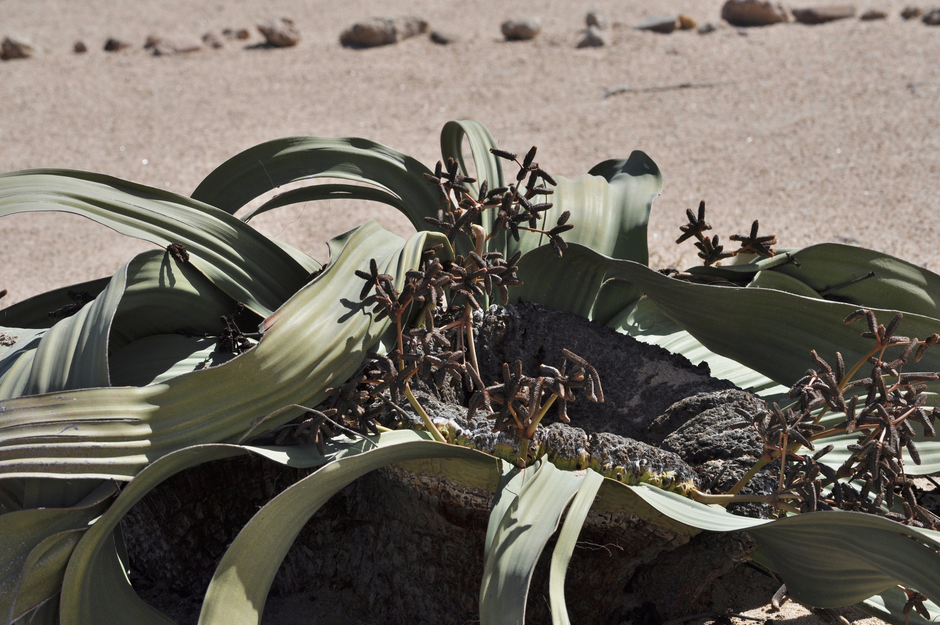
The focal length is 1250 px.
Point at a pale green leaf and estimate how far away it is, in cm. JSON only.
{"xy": [321, 165], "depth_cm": 156.4}
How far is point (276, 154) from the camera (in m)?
1.554
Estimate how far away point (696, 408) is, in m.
1.429
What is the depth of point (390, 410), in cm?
132.0
